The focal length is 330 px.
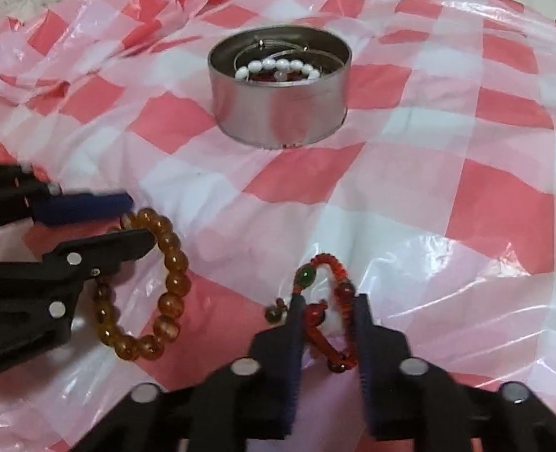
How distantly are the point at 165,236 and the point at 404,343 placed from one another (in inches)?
4.79

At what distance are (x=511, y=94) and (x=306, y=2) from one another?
0.32m

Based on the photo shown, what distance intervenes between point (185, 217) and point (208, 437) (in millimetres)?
126

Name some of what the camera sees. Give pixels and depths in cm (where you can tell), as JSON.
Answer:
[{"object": "amber bead bracelet", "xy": [169, 278]}, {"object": "round silver tin", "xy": [281, 110], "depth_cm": 18.7}, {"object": "green bead", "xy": [305, 275], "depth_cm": 13.3}, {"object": "white bead bracelet", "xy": [276, 69]}]

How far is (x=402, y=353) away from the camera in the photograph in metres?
0.08

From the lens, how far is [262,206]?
171 millimetres

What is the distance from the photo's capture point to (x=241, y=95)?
0.18 m

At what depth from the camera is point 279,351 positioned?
0.289 feet

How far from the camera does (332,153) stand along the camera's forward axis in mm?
190

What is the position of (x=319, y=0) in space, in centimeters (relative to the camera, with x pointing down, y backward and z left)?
(-31.7, -38.4, -4.6)

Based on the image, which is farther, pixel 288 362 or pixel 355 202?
pixel 355 202

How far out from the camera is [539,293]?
103 mm

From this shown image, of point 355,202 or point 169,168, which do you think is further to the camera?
point 169,168

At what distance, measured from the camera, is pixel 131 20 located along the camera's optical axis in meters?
0.38

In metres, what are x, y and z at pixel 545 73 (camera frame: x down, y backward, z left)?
(-0.140, -0.199, -0.231)

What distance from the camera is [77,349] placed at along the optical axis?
5.24 inches

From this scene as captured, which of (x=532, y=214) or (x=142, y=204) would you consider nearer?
(x=532, y=214)

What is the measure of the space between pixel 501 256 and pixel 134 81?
0.30 metres
